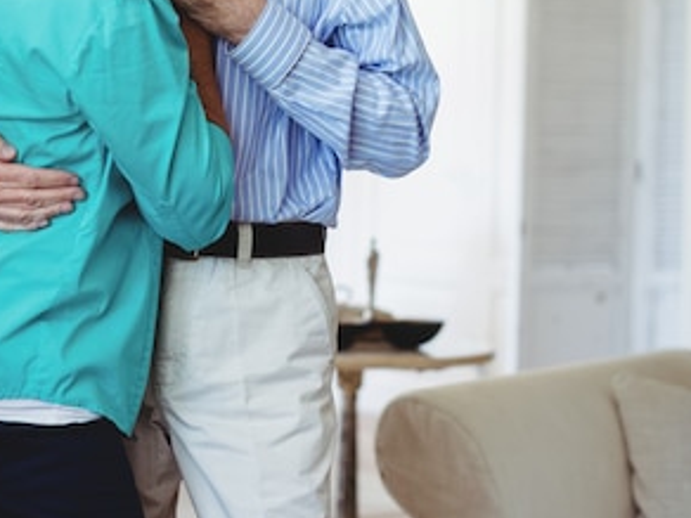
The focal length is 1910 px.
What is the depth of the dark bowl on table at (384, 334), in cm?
394.7
